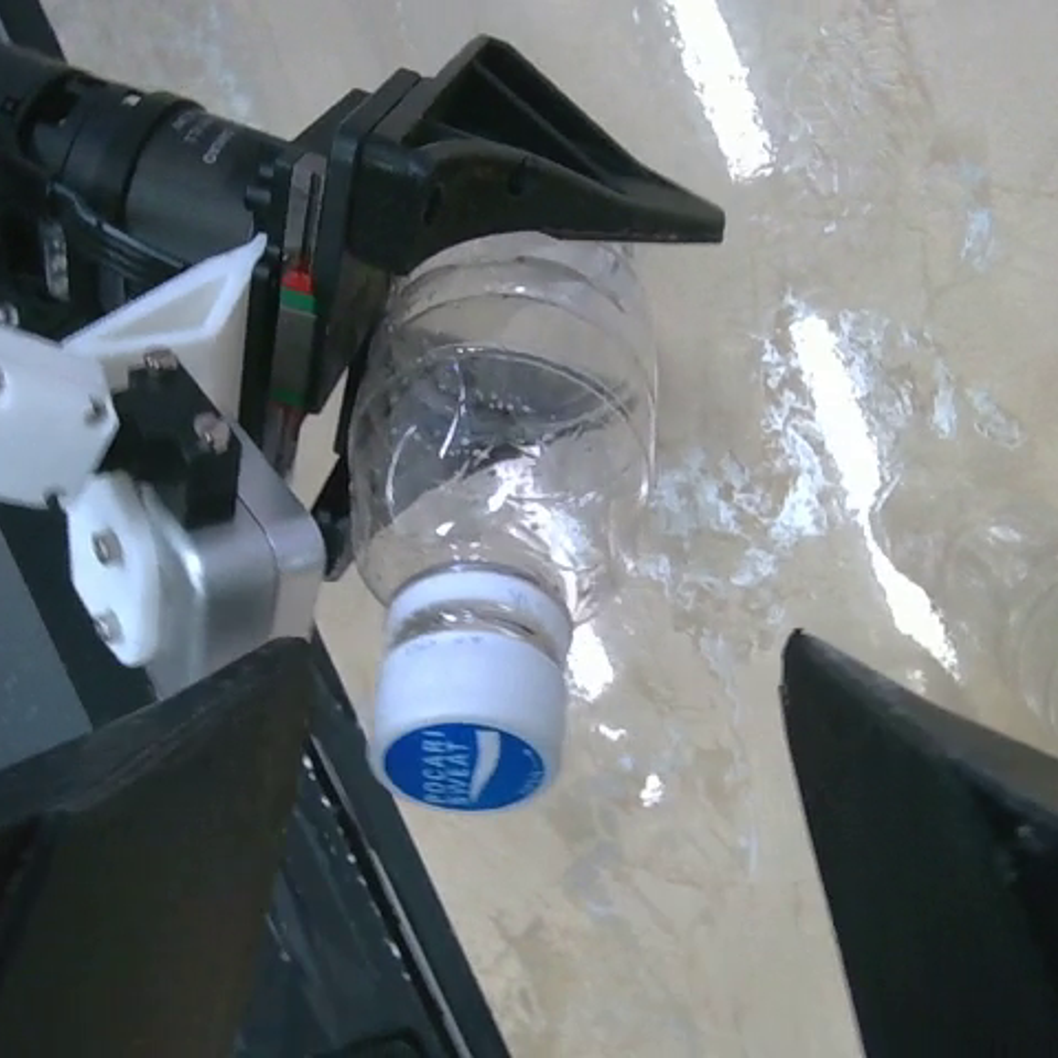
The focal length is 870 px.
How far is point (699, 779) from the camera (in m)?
0.42
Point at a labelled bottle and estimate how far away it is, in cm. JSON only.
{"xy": [501, 439], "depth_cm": 16.5}
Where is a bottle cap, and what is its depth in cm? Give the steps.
Pixel: (472, 699)
Opposite edges: (460, 809), (485, 572)
Apparent size = √((485 − 460)² + (809 − 572)²) = 238 px
Real size ≈ 3.7 cm
Depth = focal length × real size / apparent size = 870 × 3.7 / 238 = 13.5 cm
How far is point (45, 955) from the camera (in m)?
0.07
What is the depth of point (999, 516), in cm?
36.9
